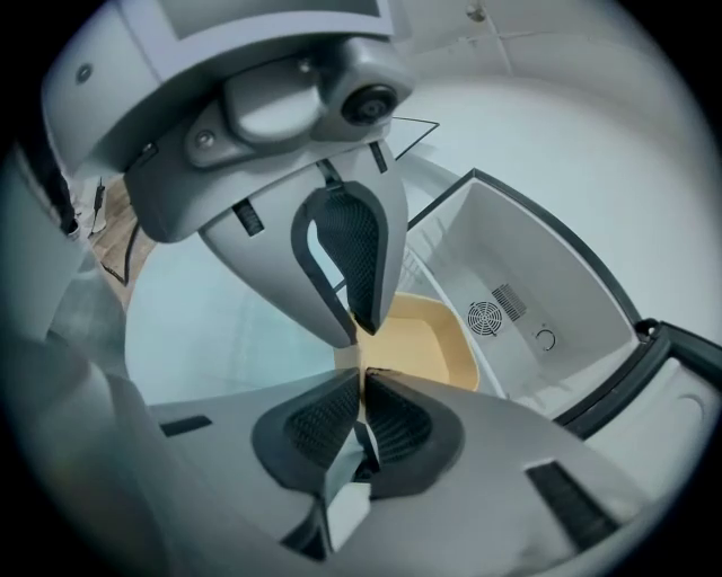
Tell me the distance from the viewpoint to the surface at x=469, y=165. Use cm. 75.2 centimetres from the camera.
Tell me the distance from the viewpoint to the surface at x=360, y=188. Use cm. 9.2 centimetres from the camera.
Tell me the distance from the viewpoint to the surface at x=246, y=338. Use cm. 24.5 centimetres from the camera.
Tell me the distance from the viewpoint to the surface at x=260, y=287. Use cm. 7.8 centimetres from the camera.
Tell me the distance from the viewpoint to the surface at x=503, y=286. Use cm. 33.7 centimetres from the camera.
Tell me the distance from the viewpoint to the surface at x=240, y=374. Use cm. 20.7 centimetres from the camera.
